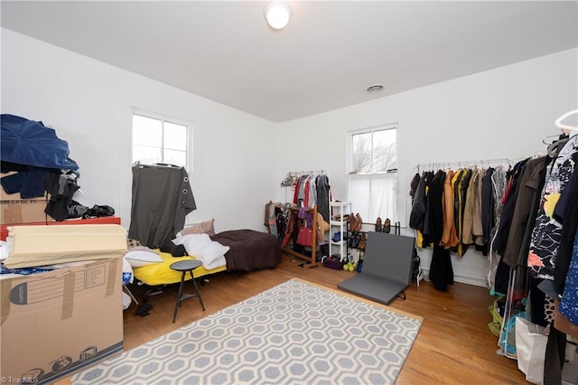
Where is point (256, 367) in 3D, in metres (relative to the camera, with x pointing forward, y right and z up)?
(1.63, -0.22, -1.21)

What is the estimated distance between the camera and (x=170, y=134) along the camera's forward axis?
3.55 m

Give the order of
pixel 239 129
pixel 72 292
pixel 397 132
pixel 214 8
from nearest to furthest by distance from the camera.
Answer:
pixel 72 292, pixel 214 8, pixel 397 132, pixel 239 129

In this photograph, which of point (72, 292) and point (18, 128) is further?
point (18, 128)

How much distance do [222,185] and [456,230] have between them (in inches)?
137

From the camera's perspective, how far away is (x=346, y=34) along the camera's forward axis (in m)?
2.29

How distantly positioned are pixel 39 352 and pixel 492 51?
4.61 meters

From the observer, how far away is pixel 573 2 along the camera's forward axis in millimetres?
1883

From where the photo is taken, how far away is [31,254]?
1.49 m

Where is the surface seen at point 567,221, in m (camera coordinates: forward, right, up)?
(1.14, 1.34, -0.14)

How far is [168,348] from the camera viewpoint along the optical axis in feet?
5.96

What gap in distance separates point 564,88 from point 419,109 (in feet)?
4.59

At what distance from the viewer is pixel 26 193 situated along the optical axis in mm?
2012

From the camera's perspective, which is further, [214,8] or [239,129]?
[239,129]

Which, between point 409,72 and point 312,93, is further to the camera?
point 312,93

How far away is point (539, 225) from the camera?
4.40 ft

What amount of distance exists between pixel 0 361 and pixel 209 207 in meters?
2.73

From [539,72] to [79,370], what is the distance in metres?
5.06

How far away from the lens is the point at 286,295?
2.73 meters

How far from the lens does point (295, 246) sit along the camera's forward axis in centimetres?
438

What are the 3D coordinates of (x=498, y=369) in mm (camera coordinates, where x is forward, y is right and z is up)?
(1637, 1447, -1222)

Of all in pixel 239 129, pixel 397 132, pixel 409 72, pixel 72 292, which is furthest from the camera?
pixel 239 129

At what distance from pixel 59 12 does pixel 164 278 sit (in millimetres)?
2567
